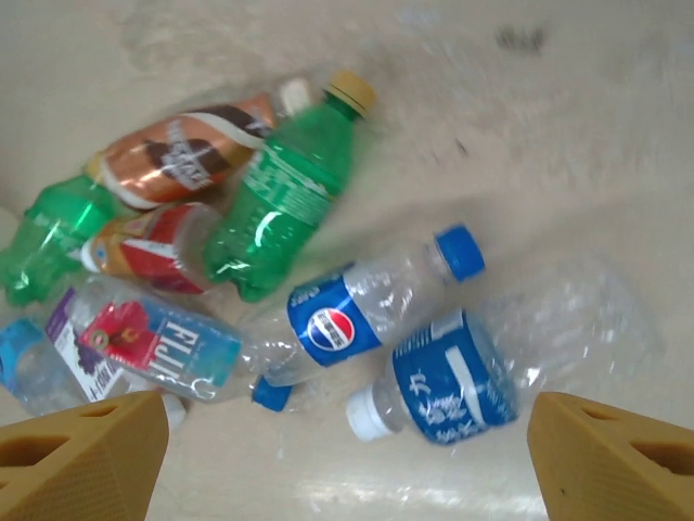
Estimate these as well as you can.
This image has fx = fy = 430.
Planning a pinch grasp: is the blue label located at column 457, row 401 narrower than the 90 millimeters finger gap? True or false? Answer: True
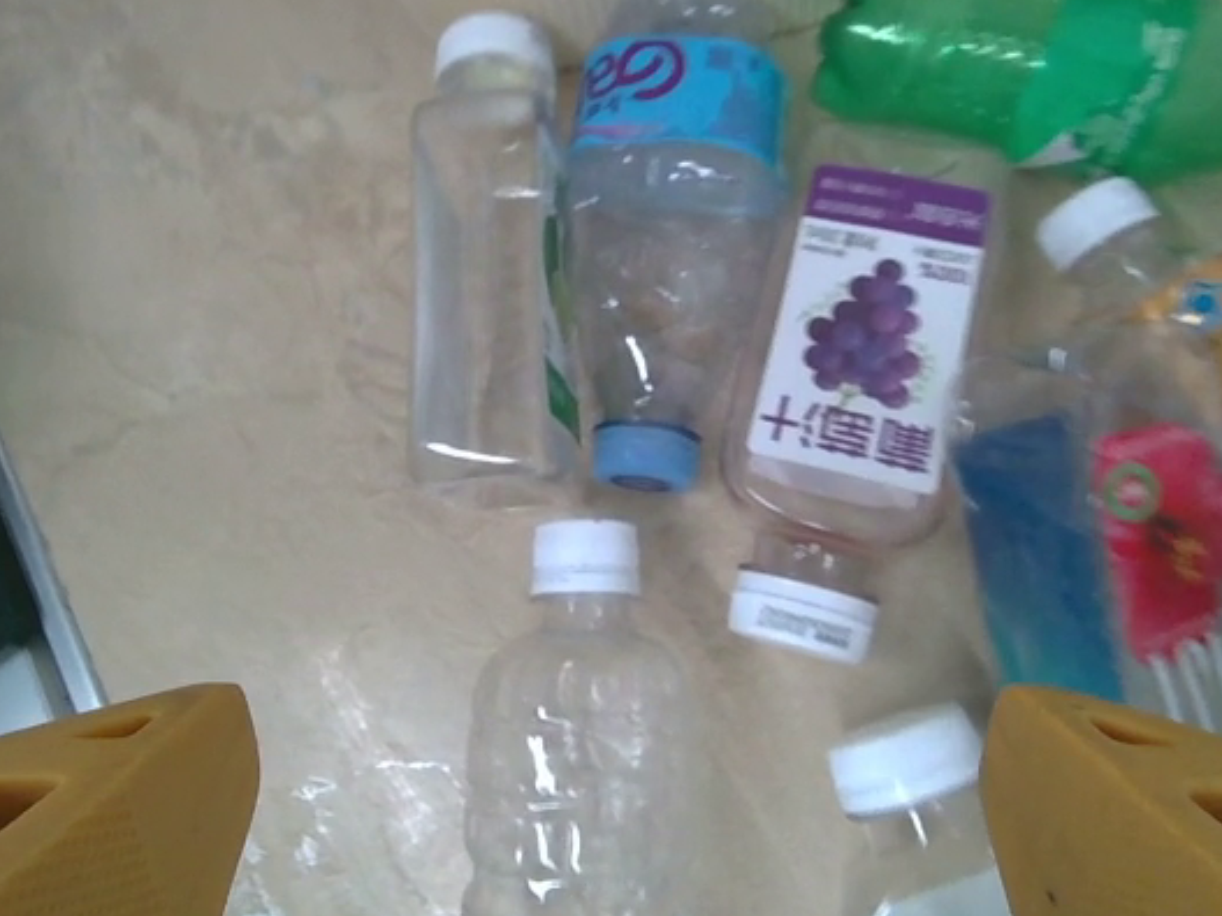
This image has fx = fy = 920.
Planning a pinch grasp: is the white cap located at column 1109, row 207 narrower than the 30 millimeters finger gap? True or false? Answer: True
